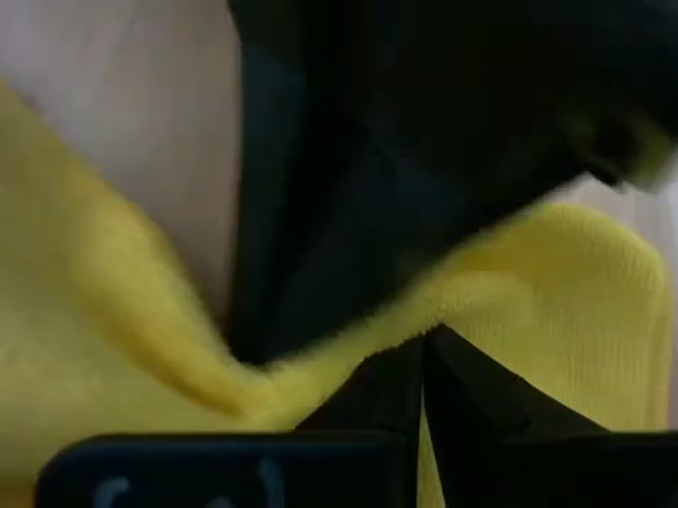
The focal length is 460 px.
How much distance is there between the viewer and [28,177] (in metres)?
0.089

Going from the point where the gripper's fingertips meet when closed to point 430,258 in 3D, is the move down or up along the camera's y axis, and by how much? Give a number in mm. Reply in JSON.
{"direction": "up", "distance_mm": 19}

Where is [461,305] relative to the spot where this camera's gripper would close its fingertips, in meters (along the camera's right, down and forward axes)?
(0.011, -0.007, 0.005)

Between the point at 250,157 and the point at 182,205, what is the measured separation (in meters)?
0.018

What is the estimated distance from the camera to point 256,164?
98mm

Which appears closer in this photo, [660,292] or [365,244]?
[365,244]

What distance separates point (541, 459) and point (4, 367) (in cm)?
8.6

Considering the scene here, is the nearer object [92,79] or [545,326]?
[92,79]

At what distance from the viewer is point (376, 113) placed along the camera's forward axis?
83 millimetres

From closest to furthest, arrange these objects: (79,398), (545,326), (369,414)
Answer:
(369,414) → (79,398) → (545,326)

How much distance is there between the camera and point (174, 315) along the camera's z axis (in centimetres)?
9.2

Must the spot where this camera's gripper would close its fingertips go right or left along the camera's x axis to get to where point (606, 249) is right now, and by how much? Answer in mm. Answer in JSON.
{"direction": "right", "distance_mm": 56}

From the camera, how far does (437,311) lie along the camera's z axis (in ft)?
0.360

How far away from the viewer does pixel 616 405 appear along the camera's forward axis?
12.0cm

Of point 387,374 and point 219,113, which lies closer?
point 387,374

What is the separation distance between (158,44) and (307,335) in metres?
0.067

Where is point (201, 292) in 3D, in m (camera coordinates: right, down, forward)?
(-0.027, 0.008, 0.093)

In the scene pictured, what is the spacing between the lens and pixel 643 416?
12.1cm

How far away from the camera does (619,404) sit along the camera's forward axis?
12.0 centimetres

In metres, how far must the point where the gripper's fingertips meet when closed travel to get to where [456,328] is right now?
0.011

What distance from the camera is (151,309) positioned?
0.300ft

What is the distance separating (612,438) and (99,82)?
0.098 metres

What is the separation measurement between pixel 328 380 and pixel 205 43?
3.07 inches

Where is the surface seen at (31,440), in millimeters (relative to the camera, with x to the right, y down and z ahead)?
(-52, 32, 81)

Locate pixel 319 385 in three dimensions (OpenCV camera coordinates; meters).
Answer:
(-0.004, 0.029, 0.099)

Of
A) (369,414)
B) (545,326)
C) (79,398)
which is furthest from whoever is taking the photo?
(545,326)

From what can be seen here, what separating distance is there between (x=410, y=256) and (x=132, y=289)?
2.13 inches
